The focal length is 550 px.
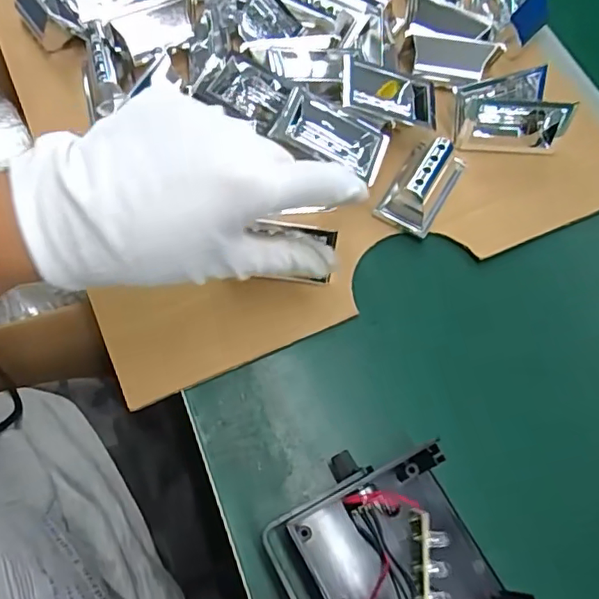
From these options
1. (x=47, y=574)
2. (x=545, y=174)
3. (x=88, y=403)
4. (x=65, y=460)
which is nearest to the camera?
(x=47, y=574)

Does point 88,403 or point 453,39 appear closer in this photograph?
point 453,39

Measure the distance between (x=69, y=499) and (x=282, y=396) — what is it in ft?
0.609

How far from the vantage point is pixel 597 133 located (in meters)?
0.385

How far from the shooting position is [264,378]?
0.304m

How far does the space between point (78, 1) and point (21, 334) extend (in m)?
0.305

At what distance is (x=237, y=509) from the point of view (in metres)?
0.272

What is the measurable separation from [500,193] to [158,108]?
0.224 metres

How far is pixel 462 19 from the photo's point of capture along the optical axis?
1.226 feet

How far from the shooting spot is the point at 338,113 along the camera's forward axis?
335 millimetres

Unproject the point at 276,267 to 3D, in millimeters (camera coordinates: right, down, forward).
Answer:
(-11, -16, 268)

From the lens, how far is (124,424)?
0.435 meters

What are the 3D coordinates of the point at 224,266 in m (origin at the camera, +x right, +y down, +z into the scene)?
(-0.035, -0.015, 0.252)

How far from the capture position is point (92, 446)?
0.425 meters

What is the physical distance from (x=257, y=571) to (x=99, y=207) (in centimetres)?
18.3

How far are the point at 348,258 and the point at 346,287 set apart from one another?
23 millimetres

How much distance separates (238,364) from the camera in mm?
301

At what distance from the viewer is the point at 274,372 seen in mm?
308

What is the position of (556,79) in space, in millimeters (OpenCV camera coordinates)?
(181, -155, 399)

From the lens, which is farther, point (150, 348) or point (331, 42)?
point (331, 42)

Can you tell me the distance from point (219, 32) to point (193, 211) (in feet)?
0.793

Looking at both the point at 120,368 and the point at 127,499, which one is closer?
the point at 120,368

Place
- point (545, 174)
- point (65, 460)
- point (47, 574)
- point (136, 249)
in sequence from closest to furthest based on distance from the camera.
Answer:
point (136, 249)
point (47, 574)
point (545, 174)
point (65, 460)
